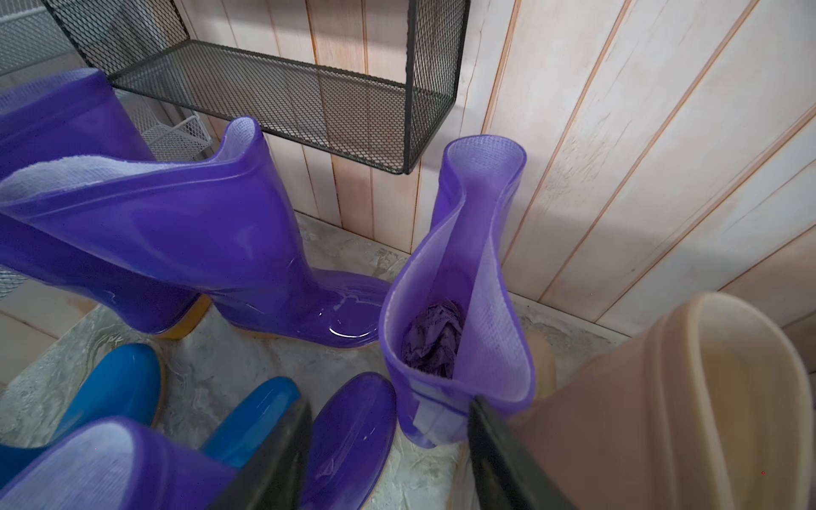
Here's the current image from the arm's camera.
Moving sideways, through which edge could the bright blue boot at <123, 386> leave the frame only after the longer trip: left or right?
right
In a 180-degree rotated copy of this photo, is the gripper to the right of the bright blue boot at <123, 386>?
no
If the arm drove the camera straight at either of the bright blue boot at <123, 386> or the purple rain boot at <196, 225> at the same speed, which would leave less time to stop before impact?
the purple rain boot
If the left and right halves of the photo were swapped, would the purple rain boot at <196, 225> end up in the left half?
no
Ignoring the half of the frame that the purple rain boot at <196, 225> is missing from, which half remains to look at, left or right?
left
Which fits the blank to make this true, farther from or closer to: 'the purple rain boot at <196, 225> is ___ the camera than the bright blue boot at <123, 386>'?
closer to
